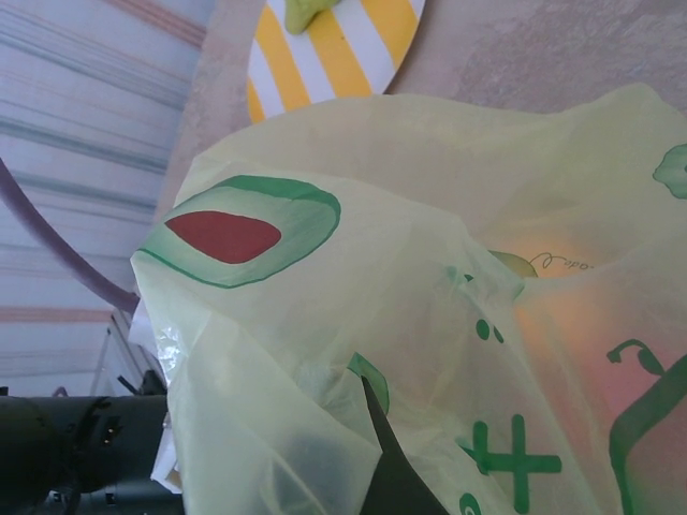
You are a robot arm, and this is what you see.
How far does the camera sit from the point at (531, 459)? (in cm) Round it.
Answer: 20 centimetres
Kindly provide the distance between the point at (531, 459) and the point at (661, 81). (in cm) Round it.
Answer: 21 centimetres
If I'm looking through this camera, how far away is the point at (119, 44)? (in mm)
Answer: 618 millimetres
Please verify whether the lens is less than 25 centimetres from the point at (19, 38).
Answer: no
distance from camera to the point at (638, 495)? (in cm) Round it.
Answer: 20 centimetres
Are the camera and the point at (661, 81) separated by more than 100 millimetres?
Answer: yes
